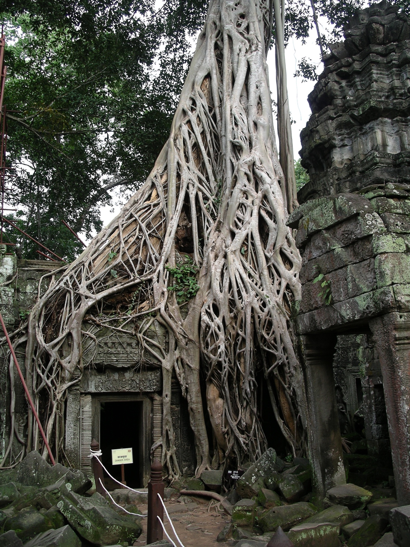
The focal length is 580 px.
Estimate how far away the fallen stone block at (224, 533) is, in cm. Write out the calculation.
Opposite edges: (231, 524), (216, 541)
Actual span ≈ 27.9 cm
Span in the image = sqrt((231 - 216)^2 + (541 - 524)^2) = 23 px
Depth = focal length * actual span / span in the image = 580 * 27.9 / 23 = 703.6 cm
